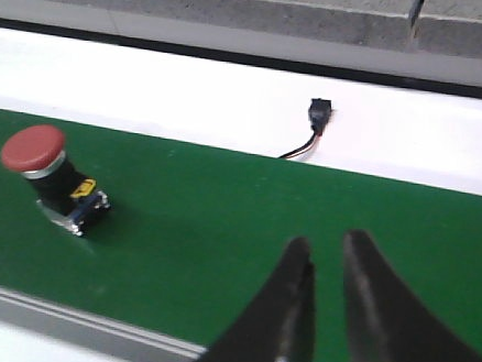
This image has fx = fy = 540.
How far is the fingertip position from the red button @ (33, 146)? 28.5 cm
